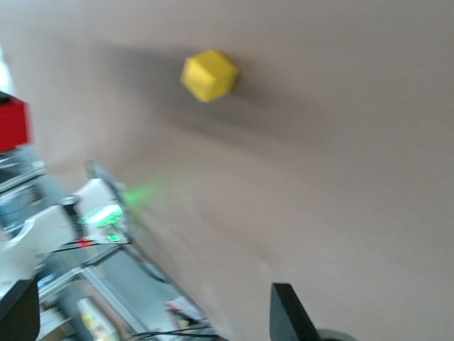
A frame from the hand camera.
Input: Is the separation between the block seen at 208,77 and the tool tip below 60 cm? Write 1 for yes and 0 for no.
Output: 1
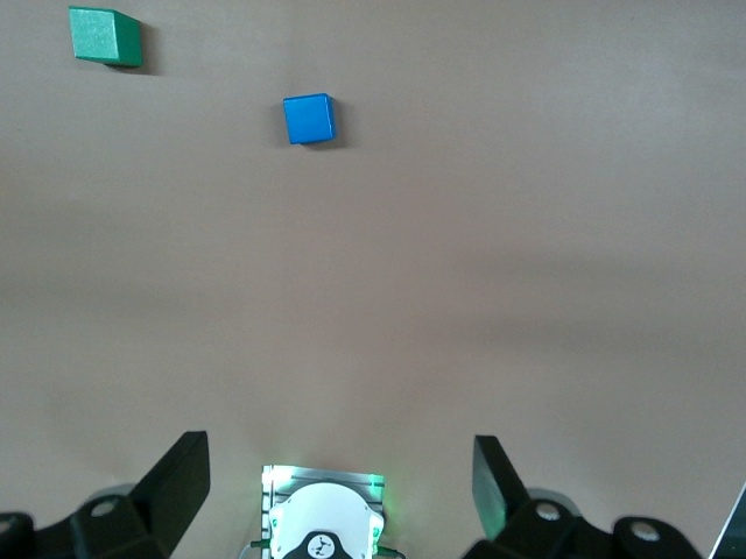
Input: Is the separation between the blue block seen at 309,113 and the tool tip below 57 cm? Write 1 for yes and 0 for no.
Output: 1
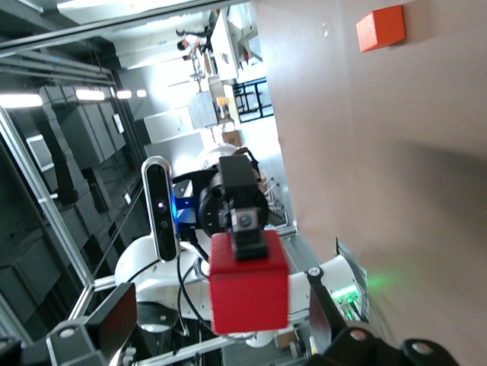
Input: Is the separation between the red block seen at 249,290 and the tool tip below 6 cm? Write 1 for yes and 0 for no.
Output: 1
